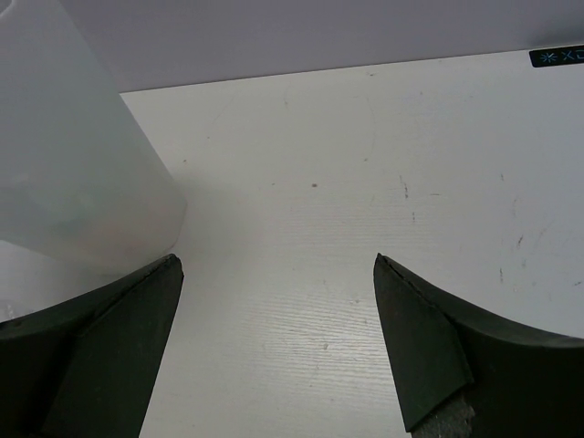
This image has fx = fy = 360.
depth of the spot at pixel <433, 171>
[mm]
422 mm or so.
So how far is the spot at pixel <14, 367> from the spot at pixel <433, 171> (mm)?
Roughly 430 mm in a straight line.
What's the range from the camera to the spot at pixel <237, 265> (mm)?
424 mm, roughly.
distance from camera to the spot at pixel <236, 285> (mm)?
412 mm, roughly.
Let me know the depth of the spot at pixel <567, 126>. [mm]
Somewhere near 409 mm.
